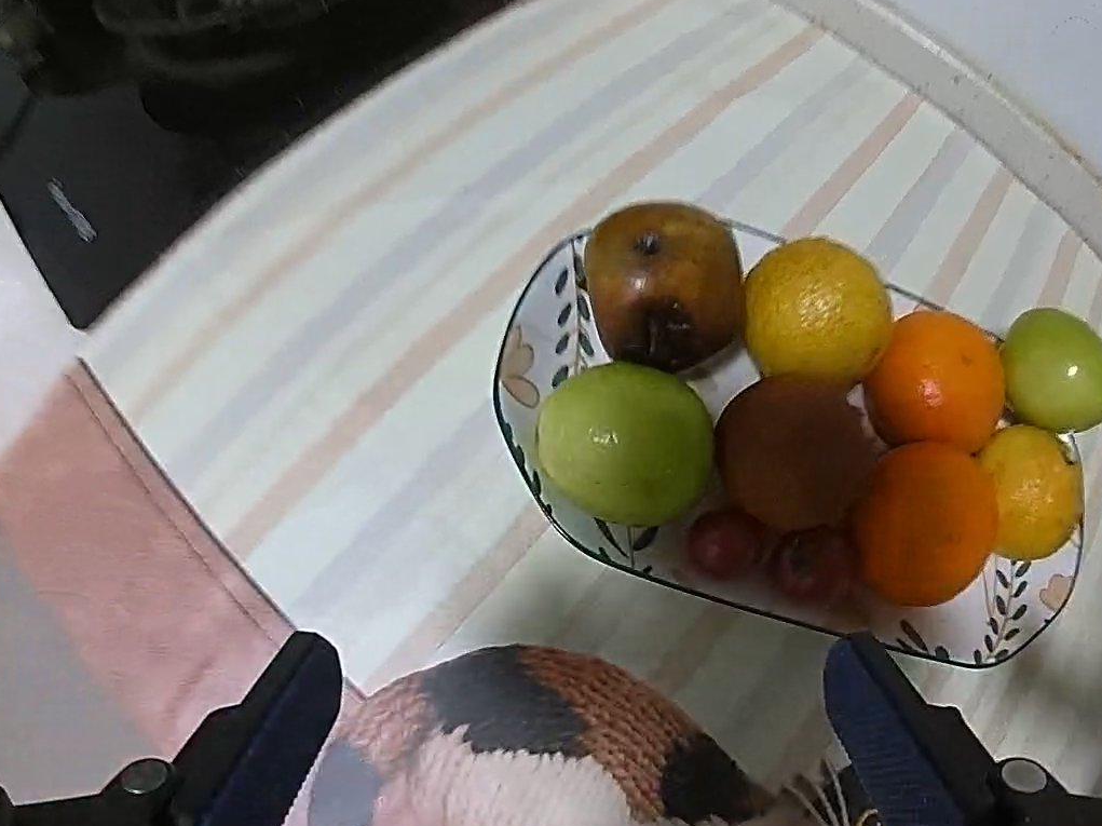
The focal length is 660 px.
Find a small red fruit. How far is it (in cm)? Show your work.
Location: (726, 544)
Edge pixels: (685, 545), (765, 545)
Size in the image = 765 - 685 = 80 px
True size ≈ 2.8 cm
Depth = focal length × true size / size in the image = 660 × 2.8 / 80 = 23.1 cm
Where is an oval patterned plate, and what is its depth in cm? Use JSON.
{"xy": [1008, 603], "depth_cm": 24.5}
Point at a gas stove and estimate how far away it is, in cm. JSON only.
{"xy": [217, 42], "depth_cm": 30.6}
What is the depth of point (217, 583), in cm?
23.5
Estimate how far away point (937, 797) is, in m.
0.07
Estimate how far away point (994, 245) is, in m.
0.33
